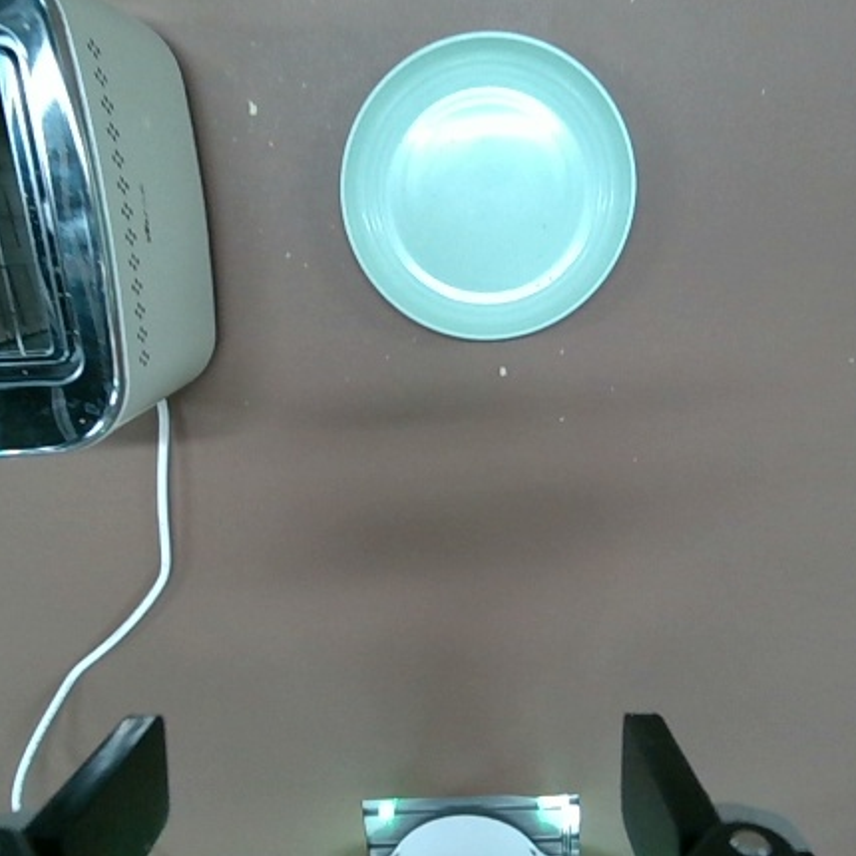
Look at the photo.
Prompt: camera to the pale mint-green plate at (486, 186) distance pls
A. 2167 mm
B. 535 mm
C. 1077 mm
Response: B

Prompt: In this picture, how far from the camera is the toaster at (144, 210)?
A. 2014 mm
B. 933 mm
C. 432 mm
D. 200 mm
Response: C

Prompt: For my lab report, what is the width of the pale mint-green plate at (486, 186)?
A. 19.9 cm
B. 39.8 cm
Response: A

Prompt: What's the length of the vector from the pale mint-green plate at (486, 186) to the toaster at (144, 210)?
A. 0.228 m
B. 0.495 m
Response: A

